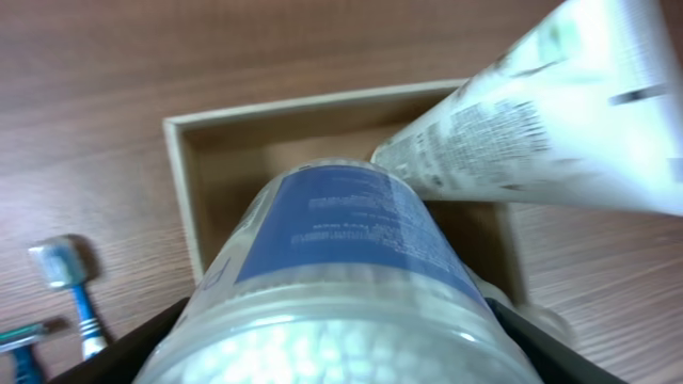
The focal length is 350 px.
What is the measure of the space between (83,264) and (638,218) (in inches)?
20.69

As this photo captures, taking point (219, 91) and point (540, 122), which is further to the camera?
point (219, 91)

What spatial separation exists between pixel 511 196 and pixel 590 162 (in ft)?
0.144

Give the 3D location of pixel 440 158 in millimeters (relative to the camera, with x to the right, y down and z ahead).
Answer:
(51, -18, 181)

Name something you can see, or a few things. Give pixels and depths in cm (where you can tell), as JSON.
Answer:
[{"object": "container", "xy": [184, 170], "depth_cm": 18.2}, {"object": "tube", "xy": [554, 117], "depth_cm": 11.9}, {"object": "blue label", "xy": [342, 245]}]

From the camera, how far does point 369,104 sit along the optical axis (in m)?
0.217

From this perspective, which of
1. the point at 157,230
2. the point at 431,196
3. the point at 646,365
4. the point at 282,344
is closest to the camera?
the point at 282,344

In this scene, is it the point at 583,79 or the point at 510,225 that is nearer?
the point at 583,79

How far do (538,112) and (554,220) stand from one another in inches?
10.66

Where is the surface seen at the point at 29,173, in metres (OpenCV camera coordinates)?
(-0.223, -0.014, 0.244)

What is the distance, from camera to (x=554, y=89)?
11.7cm

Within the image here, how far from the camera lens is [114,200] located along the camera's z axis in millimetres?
255

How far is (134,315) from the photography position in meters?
0.254

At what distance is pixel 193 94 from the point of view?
27.3cm

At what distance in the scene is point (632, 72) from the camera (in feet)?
0.336

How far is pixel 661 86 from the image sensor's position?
0.329ft

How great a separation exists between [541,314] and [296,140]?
289 millimetres

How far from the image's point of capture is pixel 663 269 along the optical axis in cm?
37.7
